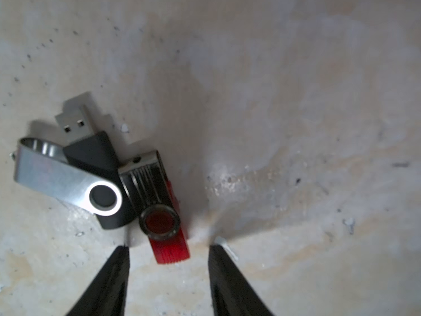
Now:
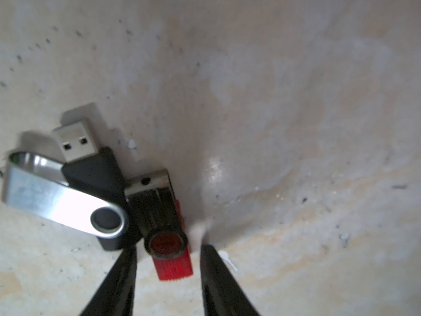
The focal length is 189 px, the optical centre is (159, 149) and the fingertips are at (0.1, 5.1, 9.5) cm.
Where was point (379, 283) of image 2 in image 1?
[397, 277]
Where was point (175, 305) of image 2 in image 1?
[178, 297]
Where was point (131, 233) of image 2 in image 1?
[126, 212]
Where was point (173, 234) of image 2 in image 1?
[166, 212]
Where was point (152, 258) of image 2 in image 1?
[148, 238]
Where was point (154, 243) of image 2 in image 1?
[148, 221]
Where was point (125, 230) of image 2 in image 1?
[121, 208]
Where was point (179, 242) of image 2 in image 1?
[172, 220]
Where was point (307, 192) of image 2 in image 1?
[299, 173]
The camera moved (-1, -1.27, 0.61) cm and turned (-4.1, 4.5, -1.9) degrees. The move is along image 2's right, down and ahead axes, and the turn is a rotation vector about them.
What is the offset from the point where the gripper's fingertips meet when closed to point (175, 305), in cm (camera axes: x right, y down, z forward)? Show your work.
Same point in image 1: (178, 297)
Lens distortion: small
Corrected for the turn = (178, 297) rotated by (4.1, -4.5, 1.9) degrees = (158, 276)
Disparity in y = 276 - 305 = -29 px
Pixels from centre = 276 - 149 = 127 px
Depth = (focal length · move down - pixels from centre · move ahead) / disparity = (189 · (-1.27) - 127 · 0.61) / (-29) = (-240.03 - 77.47) / (-29) = -317.5 / (-29) = 10.9 cm
Right of the camera ≈ 0.9 cm
Down from the camera ≈ 8.4 cm
Offset = (right, down, depth) - fingertips = (0.9, 8.4, 10.9) - (0.1, 5.1, 9.5) = (0.8, 3.3, 1.4) cm
If I closed now, would that point be between the fingertips? no
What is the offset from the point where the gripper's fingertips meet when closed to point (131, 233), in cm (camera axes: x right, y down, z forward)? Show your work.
Same point in image 1: (126, 212)
Lens distortion: small
Corrected for the turn = (126, 212) rotated by (4.1, -4.5, 1.9) degrees = (109, 197)
Disparity in y = 197 - 233 = -36 px
Pixels from centre = 197 - 149 = 48 px
Depth = (focal length · move down - pixels from centre · move ahead) / disparity = (189 · (-1.27) - 48 · 0.61) / (-36) = (-240.03 - 29.28) / (-36) = -269.31 / (-36) = 7.5 cm
Right of the camera ≈ -1.1 cm
Down from the camera ≈ 3.1 cm
Offset = (right, down, depth) - fingertips = (-1.1, 3.1, 7.5) - (0.1, 5.1, 9.5) = (-1.2, -2.0, -2.0) cm
If I closed now, would that point be between the fingertips? no
